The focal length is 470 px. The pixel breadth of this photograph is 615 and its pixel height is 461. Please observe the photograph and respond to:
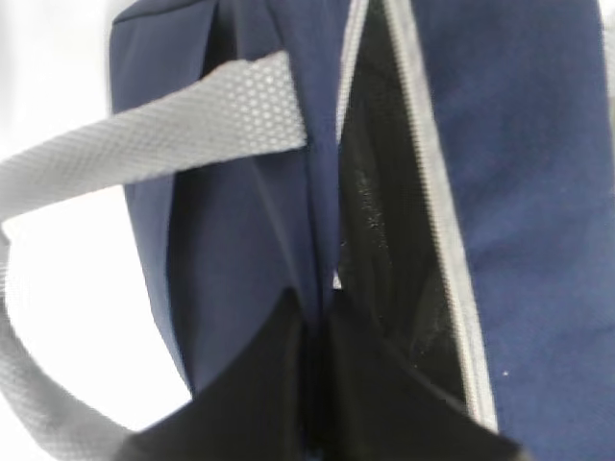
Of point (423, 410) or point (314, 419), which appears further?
point (314, 419)

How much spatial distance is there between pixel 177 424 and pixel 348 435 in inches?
0.89

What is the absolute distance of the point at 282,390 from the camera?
0.07 meters

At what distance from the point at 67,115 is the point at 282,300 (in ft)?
0.48

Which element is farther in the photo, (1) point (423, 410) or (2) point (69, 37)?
(2) point (69, 37)

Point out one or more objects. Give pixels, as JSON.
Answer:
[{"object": "grey strap handle", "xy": [145, 144]}]

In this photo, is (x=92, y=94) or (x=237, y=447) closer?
(x=237, y=447)

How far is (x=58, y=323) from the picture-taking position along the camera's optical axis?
0.23 meters

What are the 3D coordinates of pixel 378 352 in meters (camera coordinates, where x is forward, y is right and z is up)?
(0.087, 0.013, -0.025)

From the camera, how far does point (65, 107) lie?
0.20m

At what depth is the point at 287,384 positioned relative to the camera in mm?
75

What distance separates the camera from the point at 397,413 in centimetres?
6.6

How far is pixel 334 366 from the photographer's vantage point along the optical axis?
87mm

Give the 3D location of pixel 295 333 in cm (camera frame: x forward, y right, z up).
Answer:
(9.3, -0.2, -2.3)

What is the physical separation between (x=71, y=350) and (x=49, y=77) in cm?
12.7

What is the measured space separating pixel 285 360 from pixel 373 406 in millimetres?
20

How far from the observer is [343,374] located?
0.08m

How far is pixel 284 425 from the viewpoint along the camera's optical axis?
2.43 inches
